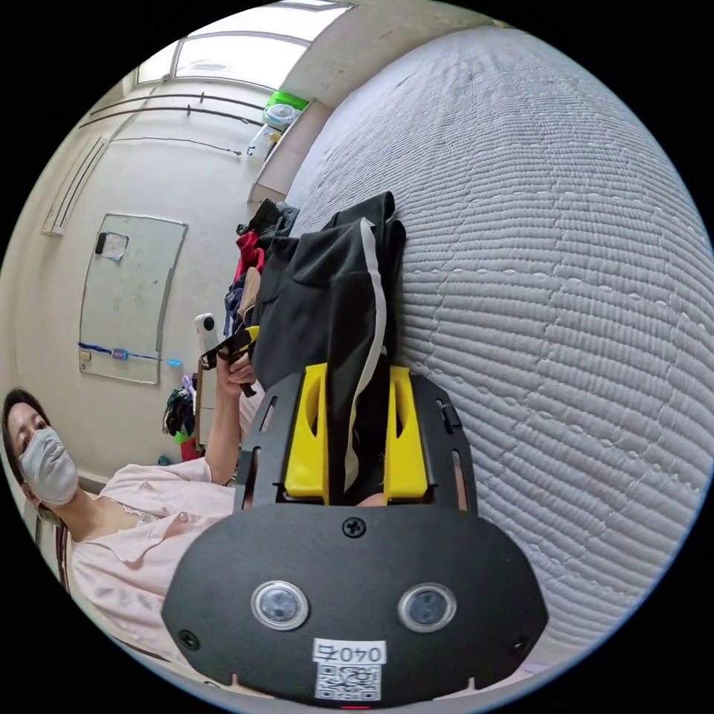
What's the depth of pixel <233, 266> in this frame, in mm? The camera is 1402 mm from pixel <233, 266>.
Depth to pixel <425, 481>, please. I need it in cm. That's 6.1 cm.
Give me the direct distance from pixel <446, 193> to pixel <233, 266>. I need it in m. My estimate is 1.772 m.
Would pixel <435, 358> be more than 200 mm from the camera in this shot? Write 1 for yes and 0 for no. 0
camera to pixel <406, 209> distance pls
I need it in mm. Roughly 178 mm from the viewpoint.
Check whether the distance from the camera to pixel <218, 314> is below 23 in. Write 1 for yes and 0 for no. 0
